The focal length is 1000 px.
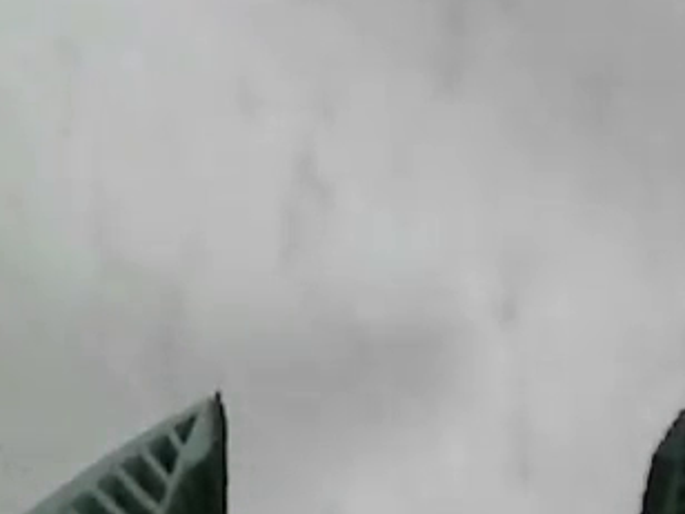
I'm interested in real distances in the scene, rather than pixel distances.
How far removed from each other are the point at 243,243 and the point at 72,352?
35 millimetres

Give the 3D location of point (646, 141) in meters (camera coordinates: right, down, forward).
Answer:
(0.048, -0.018, 0.163)

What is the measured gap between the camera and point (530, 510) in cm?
15.9

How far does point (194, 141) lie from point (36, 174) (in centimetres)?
2.9

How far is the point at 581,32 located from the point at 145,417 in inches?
3.78

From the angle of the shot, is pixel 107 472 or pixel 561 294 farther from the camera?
pixel 561 294

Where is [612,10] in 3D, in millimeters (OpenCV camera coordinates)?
(44, -40, 166)

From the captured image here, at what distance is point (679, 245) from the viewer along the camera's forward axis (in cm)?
16.1

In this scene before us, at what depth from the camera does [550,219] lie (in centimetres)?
16.4

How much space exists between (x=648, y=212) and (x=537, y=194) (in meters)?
0.017

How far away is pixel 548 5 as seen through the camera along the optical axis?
0.549 feet

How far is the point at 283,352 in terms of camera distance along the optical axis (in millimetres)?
166

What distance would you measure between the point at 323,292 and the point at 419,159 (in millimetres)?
27

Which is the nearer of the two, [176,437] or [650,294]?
[176,437]

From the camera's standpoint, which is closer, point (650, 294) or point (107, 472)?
point (107, 472)

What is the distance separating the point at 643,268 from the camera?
0.530ft

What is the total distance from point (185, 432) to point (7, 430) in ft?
0.217

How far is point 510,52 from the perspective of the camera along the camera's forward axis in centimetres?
16.7

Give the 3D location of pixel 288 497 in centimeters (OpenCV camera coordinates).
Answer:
(-0.9, 3.9, 16.3)

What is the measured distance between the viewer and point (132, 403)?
0.551ft

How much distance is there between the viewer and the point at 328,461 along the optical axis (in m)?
0.163
